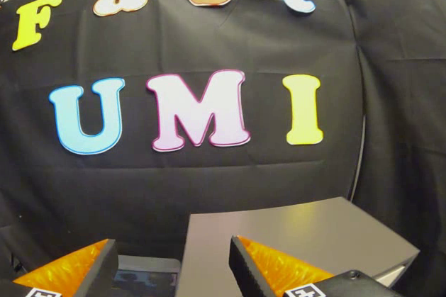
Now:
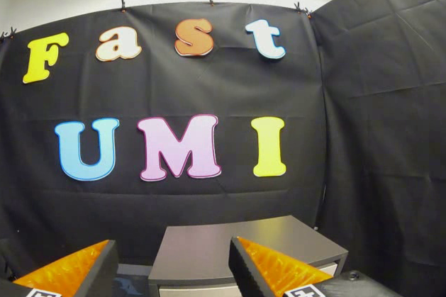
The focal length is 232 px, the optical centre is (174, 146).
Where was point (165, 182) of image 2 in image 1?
[183, 152]
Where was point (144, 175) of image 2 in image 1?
[157, 144]
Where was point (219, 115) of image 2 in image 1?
[246, 70]
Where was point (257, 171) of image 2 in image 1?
[291, 138]
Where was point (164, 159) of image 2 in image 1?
[181, 124]
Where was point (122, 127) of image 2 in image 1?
[128, 88]
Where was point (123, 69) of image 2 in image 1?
[126, 23]
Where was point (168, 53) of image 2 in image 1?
[180, 3]
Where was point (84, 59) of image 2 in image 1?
[80, 16]
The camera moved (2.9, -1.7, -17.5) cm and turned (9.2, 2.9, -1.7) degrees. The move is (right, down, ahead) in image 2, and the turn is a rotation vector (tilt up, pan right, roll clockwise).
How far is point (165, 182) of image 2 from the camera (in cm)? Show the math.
In image 1: (183, 152)
Lens distortion: too large to triangulate
Depth by eye ≈ 100.7 cm
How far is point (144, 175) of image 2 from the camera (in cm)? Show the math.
In image 1: (157, 144)
Lens distortion: too large to triangulate
Depth by eye ≈ 101.1 cm
